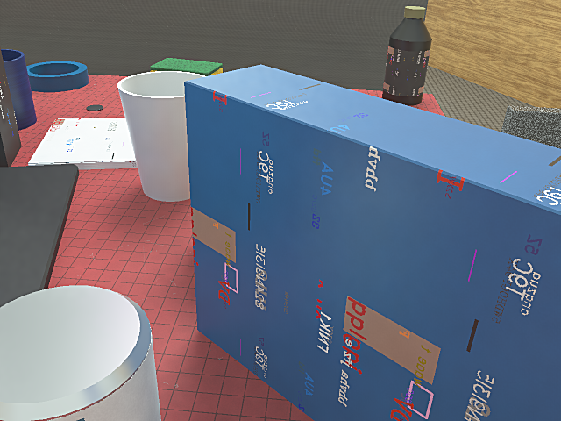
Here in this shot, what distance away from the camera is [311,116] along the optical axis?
0.246m

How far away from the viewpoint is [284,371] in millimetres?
316

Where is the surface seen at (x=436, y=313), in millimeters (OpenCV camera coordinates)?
(65, 43, 222)

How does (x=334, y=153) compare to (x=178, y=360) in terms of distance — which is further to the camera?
(x=178, y=360)

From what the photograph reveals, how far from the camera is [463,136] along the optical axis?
23.0 centimetres

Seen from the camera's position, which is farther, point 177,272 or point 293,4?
point 293,4

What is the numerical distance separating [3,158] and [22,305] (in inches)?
16.33

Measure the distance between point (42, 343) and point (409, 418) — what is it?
0.550 ft

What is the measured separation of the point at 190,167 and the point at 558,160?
0.192 m

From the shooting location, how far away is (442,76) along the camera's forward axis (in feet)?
12.262

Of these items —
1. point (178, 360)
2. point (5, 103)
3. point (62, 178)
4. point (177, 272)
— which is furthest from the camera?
point (5, 103)

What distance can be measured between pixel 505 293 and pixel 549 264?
0.021m

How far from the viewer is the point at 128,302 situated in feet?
0.756

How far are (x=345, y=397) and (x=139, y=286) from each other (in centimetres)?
20.1

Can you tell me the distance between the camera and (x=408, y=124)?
0.242 metres

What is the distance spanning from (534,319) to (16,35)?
4.061ft

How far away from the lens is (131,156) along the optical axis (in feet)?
2.002

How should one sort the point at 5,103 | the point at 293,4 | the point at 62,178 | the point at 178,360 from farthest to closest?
the point at 293,4, the point at 5,103, the point at 62,178, the point at 178,360

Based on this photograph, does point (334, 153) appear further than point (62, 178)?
No

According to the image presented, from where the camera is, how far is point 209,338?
1.205 ft

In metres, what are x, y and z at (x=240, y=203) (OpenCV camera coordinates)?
(-0.022, -0.004, 0.291)

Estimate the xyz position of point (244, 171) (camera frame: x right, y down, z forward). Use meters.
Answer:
(-0.019, -0.020, 0.280)

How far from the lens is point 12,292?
0.387 meters
